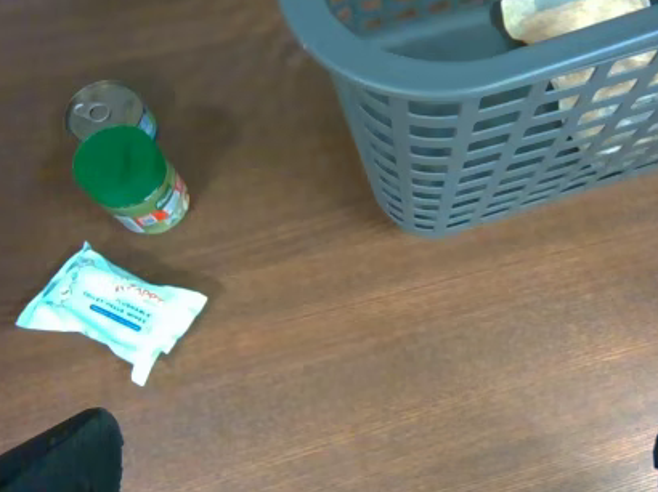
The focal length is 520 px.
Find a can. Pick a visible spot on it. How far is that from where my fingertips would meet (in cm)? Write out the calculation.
Where the fingertips would meet: pixel (402, 436), depth ~ 9.5 cm
Can: pixel (105, 106), depth ~ 49.3 cm
Forward = object depth - fingertip depth = 49.3 - 9.5 = 39.8 cm
Right of the fingertips ~ -28.8 cm
Down from the fingertips ~ -17.3 cm
Straight-line distance = sqrt(forward**2 + right**2 + down**2) = sqrt(39.8**2 + (-28.8)**2 + (-17.3)**2) = 52.1 cm
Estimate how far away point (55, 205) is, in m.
0.493
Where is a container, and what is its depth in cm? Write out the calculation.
Pixel: (125, 177)
Opposite edges: (106, 207), (160, 152)
Size in pixels = sqrt((160 - 106)**2 + (207 - 152)**2) = 77 px
Actual size ~ 6.1 cm
Depth = focal length * actual size / size in pixels = 520 * 6.1 / 77 = 41.2 cm
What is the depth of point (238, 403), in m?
0.427
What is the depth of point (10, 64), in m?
0.558
